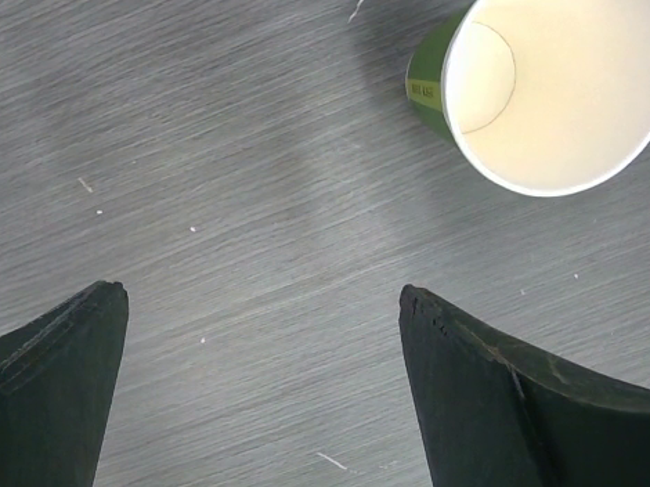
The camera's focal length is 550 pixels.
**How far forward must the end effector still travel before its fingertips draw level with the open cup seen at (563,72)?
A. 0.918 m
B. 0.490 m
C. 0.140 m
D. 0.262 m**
C

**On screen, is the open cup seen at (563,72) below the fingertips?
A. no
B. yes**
A

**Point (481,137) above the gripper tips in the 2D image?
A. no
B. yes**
B

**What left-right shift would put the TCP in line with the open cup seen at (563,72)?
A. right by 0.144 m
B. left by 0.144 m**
A

